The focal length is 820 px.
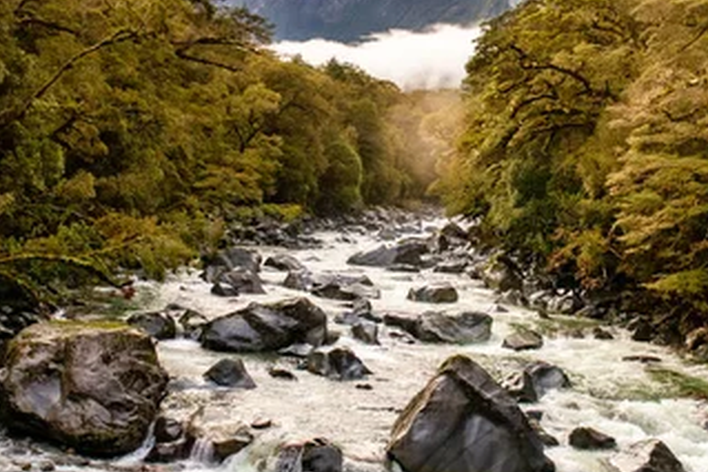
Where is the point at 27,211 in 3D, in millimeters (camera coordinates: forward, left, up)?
(19142, 7272, 562)

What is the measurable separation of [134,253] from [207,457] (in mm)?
7904

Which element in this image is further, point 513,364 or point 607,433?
point 513,364

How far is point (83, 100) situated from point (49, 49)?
1.63 m

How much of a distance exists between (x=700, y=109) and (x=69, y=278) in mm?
17371

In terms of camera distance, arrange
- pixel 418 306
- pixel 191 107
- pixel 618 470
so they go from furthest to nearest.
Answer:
pixel 191 107 > pixel 418 306 > pixel 618 470

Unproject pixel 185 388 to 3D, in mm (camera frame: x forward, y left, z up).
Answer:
(15814, 3131, -2870)

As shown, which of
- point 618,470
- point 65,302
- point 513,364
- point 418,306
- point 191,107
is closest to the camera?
point 618,470

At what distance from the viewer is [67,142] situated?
22.5 m

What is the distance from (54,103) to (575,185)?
17.9 m

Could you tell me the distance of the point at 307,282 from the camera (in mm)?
29962

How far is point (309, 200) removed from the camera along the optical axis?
62008 millimetres

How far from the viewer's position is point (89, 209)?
72.3ft

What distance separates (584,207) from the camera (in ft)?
82.9

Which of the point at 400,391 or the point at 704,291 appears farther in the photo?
the point at 704,291

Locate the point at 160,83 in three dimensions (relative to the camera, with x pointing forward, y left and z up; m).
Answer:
(30.02, 6.86, 5.51)

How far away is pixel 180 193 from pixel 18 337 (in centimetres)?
1693

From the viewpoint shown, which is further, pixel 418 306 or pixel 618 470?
pixel 418 306

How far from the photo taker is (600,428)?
14.1 meters

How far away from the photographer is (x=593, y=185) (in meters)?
25.2

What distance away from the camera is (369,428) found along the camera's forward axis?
1392 centimetres

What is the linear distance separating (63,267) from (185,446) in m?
7.02

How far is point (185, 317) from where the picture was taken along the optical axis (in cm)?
2157
